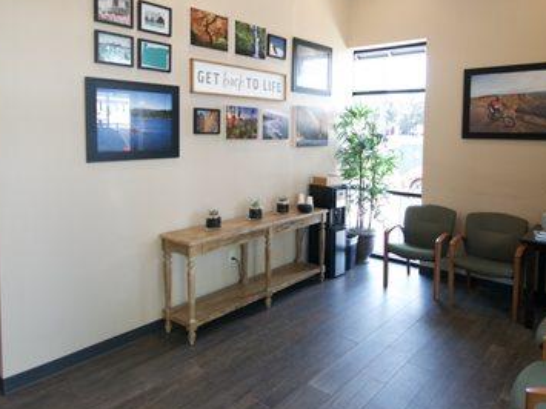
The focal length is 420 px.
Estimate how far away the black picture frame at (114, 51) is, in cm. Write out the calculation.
Opposite edges: (93, 48), (134, 48)
Real size ≈ 29.0 cm
Apparent size = 134 - 93 = 41 px
Depth = focal length · real size / apparent size = 420 · 29.0 / 41 = 297.1 cm
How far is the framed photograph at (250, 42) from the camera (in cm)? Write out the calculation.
Opposite edges: (250, 23), (250, 57)
Real size ≈ 32.5 cm
Apparent size = 57 - 23 = 34 px
Depth = focal length · real size / apparent size = 420 · 32.5 / 34 = 401.5 cm
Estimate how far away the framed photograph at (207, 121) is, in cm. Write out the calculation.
Opposite edges: (193, 121), (221, 121)
Real size ≈ 25.0 cm
Apparent size = 221 - 193 = 28 px
Depth = focal length · real size / apparent size = 420 · 25.0 / 28 = 375.0 cm
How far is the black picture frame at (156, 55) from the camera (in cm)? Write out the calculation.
Opposite edges: (137, 55), (172, 55)
Real size ≈ 27.0 cm
Apparent size = 172 - 137 = 35 px
Depth = focal length · real size / apparent size = 420 · 27.0 / 35 = 324.0 cm
